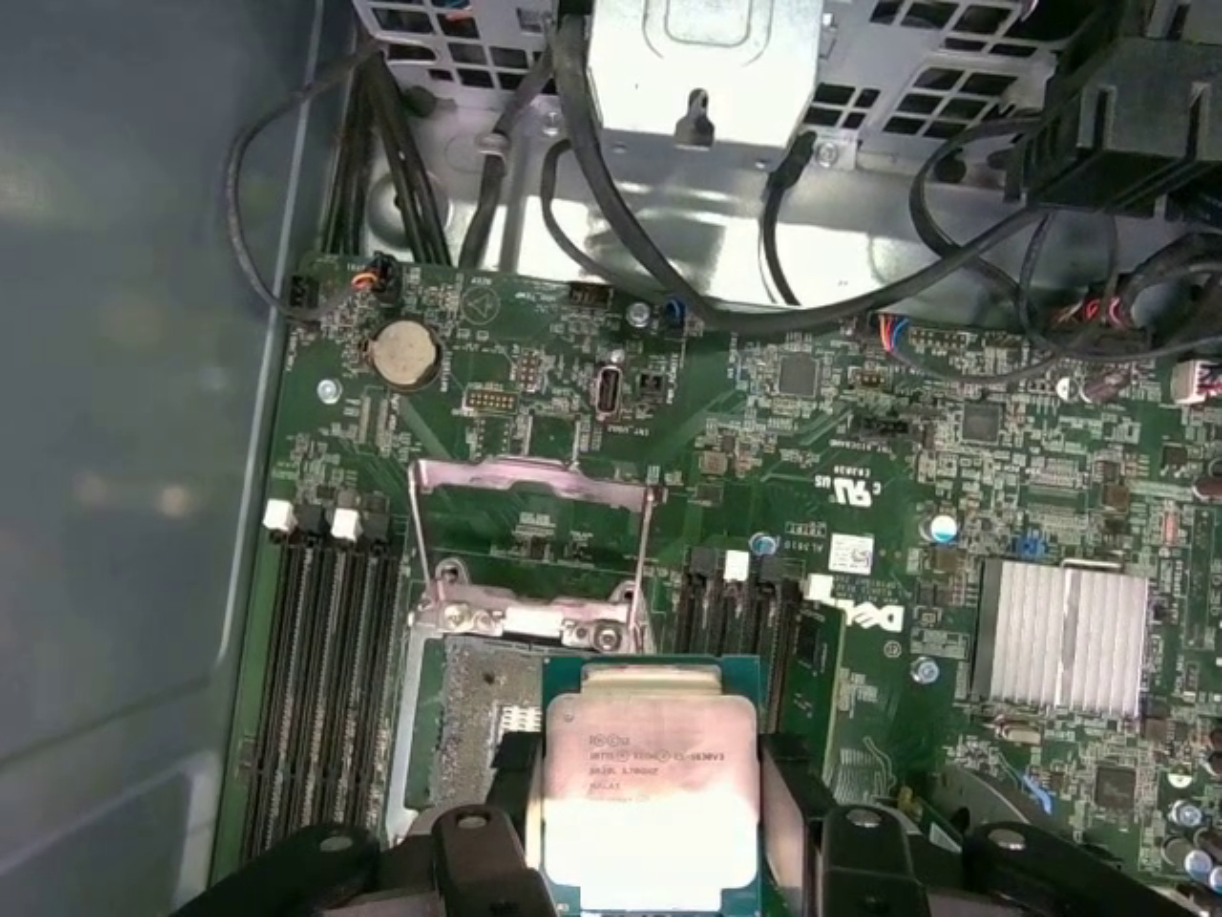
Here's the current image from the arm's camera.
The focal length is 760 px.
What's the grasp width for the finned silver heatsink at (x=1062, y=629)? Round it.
The finned silver heatsink at (x=1062, y=629): about 0.05 m.
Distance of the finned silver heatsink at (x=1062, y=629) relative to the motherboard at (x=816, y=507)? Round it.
My estimate is 0.08 m.
